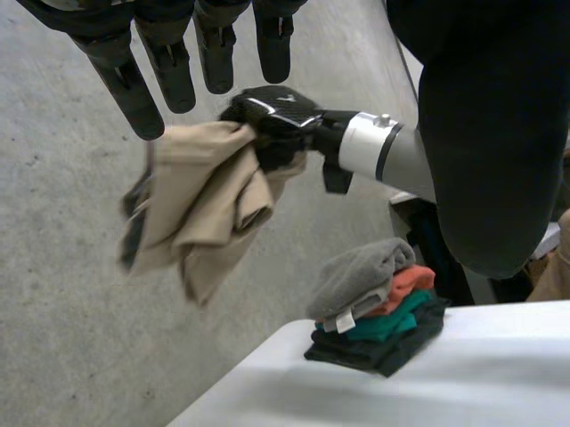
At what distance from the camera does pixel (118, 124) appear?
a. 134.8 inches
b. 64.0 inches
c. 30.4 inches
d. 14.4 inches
c
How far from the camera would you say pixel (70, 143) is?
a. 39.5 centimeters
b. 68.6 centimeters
b
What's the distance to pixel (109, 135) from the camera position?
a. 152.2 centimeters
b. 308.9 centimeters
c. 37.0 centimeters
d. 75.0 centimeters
d
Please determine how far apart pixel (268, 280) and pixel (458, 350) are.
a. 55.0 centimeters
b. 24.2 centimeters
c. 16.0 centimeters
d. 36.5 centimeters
a
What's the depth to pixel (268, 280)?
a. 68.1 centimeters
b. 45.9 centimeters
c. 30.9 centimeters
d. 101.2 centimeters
d
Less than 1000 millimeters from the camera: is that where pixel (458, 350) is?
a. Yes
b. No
a
